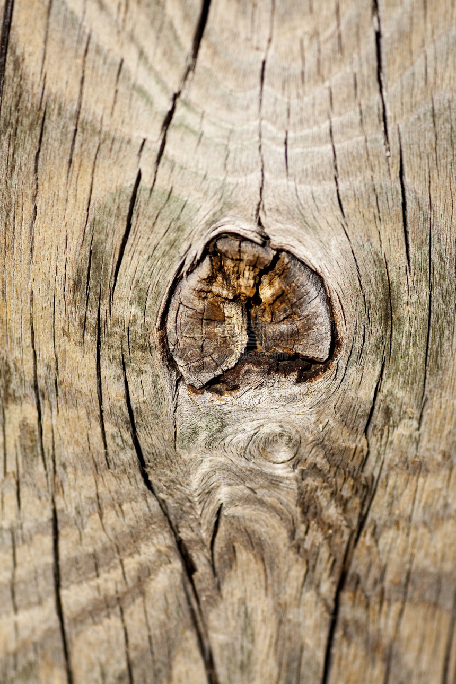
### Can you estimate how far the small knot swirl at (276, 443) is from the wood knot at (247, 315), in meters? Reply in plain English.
About 0.031 meters, straight-line.

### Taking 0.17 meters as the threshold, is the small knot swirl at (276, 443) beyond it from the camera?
No

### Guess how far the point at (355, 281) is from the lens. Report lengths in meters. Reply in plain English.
0.128 meters.

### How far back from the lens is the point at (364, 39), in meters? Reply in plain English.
I'd estimate 0.116 meters.

